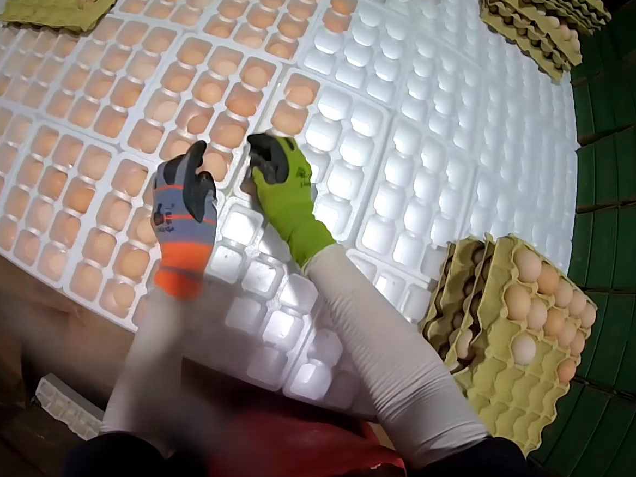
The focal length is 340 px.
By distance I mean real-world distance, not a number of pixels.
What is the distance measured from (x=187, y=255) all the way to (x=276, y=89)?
299 mm

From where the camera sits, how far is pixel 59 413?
72.8 cm

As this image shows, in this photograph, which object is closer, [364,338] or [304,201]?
[364,338]

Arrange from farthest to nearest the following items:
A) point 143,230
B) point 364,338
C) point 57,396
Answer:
point 57,396
point 143,230
point 364,338

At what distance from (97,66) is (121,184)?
0.219 m

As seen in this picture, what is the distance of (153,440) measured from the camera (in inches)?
10.66

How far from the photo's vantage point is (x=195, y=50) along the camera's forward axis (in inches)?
19.22

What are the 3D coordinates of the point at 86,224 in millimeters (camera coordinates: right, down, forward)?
(-336, -20, 406)

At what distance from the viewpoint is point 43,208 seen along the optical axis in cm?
40.4

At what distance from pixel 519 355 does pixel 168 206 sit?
0.484 m

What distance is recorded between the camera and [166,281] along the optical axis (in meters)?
0.354

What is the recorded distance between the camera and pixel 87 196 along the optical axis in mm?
436

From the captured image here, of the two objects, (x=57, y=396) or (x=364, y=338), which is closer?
(x=364, y=338)

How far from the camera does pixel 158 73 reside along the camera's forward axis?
17.45 inches

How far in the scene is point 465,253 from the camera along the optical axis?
475 mm

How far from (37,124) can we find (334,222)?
0.520 m

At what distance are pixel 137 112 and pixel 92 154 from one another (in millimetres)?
107

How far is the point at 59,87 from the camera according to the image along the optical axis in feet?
1.309

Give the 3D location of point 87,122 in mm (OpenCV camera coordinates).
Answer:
(-366, -194, 426)

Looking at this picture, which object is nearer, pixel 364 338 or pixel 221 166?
pixel 364 338

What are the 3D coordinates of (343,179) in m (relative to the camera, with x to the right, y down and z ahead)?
(0.041, -0.090, 0.514)

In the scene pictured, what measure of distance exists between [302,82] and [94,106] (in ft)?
1.171

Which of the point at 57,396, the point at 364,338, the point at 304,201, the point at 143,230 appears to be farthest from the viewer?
the point at 57,396
